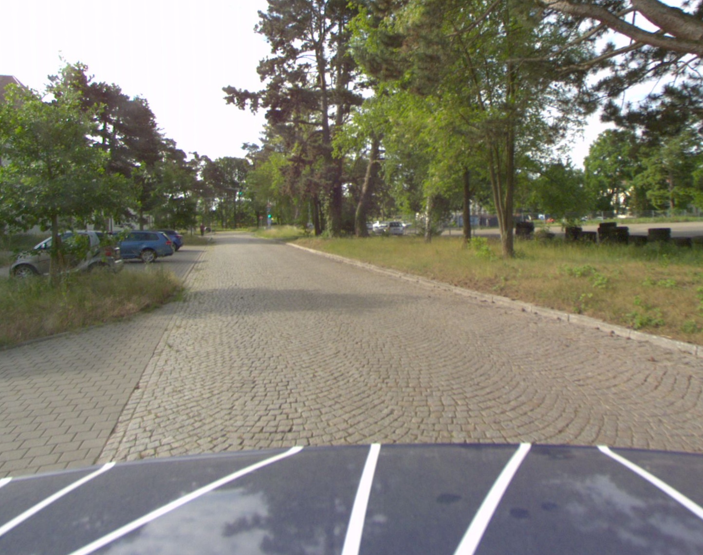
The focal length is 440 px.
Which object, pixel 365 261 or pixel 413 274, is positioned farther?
pixel 365 261

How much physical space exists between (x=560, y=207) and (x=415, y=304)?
1015cm

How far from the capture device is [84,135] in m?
10.3

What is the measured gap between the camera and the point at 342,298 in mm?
9966

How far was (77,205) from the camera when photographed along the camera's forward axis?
9.93 m

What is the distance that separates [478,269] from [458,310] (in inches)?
126

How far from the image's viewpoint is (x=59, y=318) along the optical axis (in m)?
7.37

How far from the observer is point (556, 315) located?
7183mm

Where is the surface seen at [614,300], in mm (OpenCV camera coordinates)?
(4446, 380, 7313)

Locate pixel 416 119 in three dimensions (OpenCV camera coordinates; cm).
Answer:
(206, -496, 1327)

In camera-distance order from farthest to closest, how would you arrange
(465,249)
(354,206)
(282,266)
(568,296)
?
(354,206), (282,266), (465,249), (568,296)

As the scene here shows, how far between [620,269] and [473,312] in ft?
15.4

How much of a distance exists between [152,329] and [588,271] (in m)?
9.66

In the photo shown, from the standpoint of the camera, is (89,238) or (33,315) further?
(89,238)

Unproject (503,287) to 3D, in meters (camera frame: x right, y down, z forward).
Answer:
(3.28, 0.19, 9.46)

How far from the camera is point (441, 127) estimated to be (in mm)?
10815

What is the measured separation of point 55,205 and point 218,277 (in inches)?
241

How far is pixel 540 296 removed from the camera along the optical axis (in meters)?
8.18

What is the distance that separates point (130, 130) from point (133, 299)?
41187 millimetres

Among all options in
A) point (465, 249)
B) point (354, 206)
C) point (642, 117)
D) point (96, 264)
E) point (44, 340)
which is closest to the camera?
point (44, 340)

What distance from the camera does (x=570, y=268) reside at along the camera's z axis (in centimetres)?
1115

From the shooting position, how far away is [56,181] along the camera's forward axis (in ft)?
36.2
